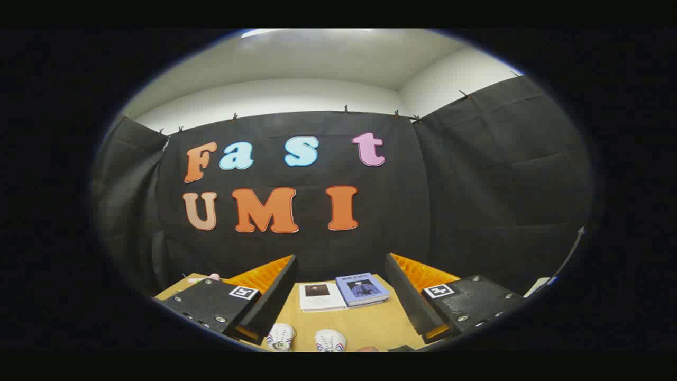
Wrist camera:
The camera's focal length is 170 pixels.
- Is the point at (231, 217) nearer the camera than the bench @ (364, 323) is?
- no
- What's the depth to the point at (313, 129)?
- about 0.913 m
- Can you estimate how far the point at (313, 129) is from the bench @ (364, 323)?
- about 1.090 m
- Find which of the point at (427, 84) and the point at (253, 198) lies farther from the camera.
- the point at (427, 84)
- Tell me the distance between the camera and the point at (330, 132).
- about 0.930 m
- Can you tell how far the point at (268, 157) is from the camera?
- about 0.855 m
